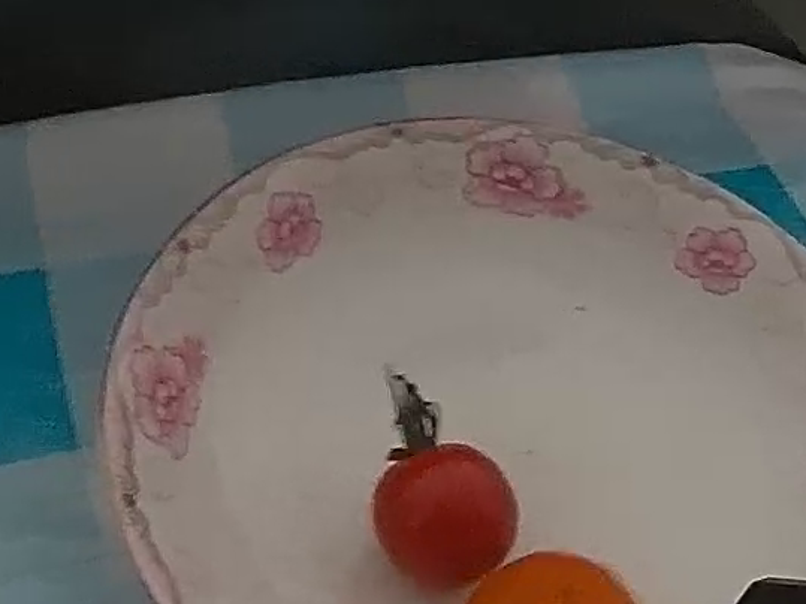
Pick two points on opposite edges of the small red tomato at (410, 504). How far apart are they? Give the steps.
Real span ≈ 2.6 cm
Endpoints: (378, 539), (467, 444)
Span in the image = √((467 - 378)² + (539 - 444)²) = 130 px
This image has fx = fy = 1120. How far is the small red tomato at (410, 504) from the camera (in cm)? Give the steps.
Depth = focal length × real span / span in the image = 1120 × 2.6 / 130 = 22.4 cm
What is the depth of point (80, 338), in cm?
26.9
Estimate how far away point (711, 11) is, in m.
0.362
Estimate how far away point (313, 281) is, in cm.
27.2
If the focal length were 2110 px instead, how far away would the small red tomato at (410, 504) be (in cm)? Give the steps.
Depth = focal length × real span / span in the image = 2110 × 2.6 / 130 = 42.2 cm
